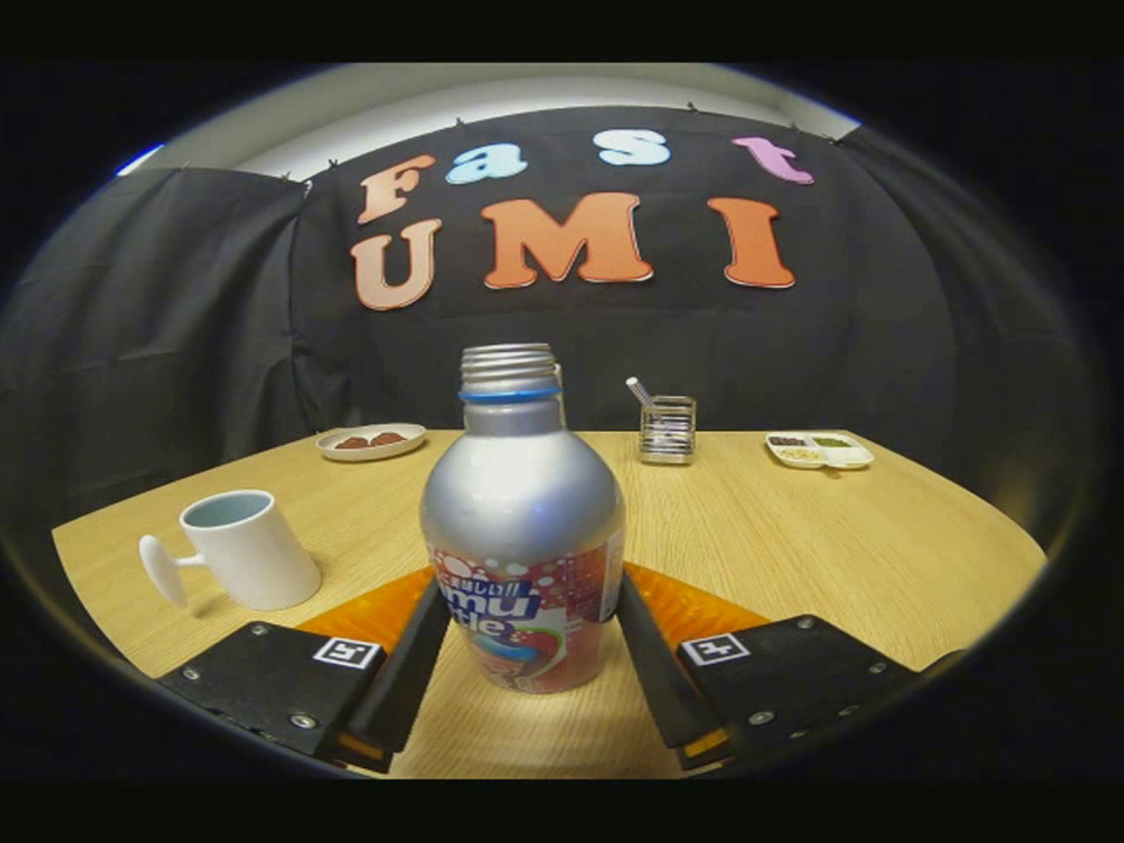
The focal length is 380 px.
> Left or right: which direction should I push the white cup to widen its gap from the photo's centre line?
left
> Suppose the white cup gets packed so it sits right over the bottle at 522,527. In the photo, does the white cup move right or left?
right
> A rope from the camera is just long enough to reach the bottle at 522,527. Would it reach the white cup too?
no
